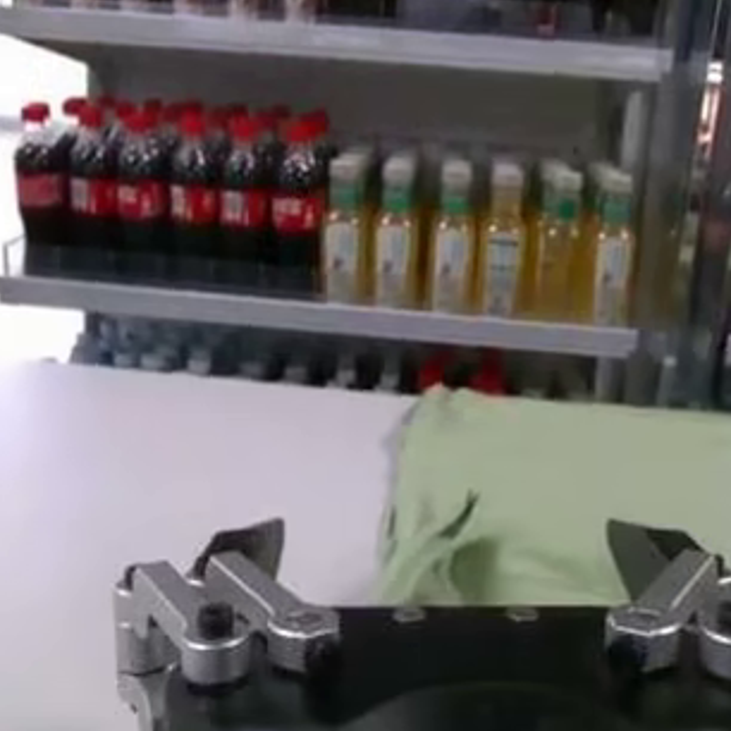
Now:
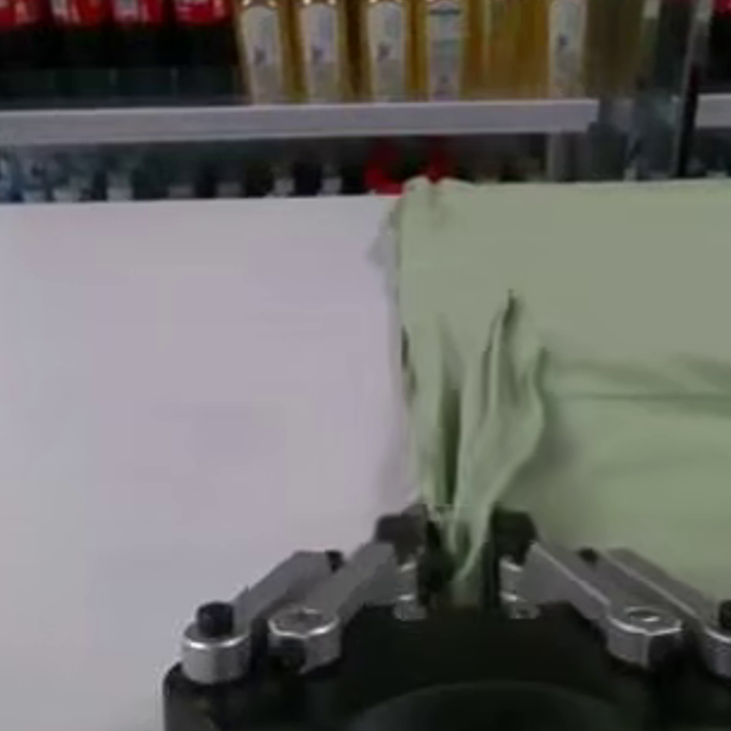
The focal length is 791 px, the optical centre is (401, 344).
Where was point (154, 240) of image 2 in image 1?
[212, 407]
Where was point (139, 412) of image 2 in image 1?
[170, 541]
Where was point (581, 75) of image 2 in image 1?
[623, 308]
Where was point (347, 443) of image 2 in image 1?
[330, 588]
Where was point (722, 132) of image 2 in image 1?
out of view
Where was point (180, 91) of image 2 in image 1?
[265, 285]
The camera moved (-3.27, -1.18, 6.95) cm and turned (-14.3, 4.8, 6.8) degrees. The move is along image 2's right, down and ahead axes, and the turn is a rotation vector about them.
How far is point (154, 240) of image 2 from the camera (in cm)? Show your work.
Same point in image 1: (212, 407)
Lens distortion: small
Without the rotation = (212, 407) rotated by (14.3, -4.8, -6.8) degrees = (136, 235)
Disparity in x = 136 − 154 = -18 px
Pixels from centre = 136 − 401 = -265 px
Depth = (focal length × move right − pixels from centre × move ahead) ÷ disparity = (791 × (-3.27) − (-265) × 6.95) ÷ (-18) = (-2586.57 − (-1841.75)) ÷ (-18) = -744.82 ÷ (-18) = 41.4 cm
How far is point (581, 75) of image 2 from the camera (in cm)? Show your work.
Same point in image 1: (623, 308)
Lens distortion: small
Without the rotation = (623, 308) rotated by (14.3, -4.8, -6.8) degrees = (544, 83)
Disparity in x = 544 − 581 = -37 px
Pixels from centre = 544 − 401 = 143 px
Depth = (focal length × move right − pixels from centre × move ahead) ÷ disparity = (791 × (-3.27) − 143 × 6.95) ÷ (-37) = (-2586.57 − 993.85) ÷ (-37) = -3580.42 ÷ (-37) = 96.8 cm
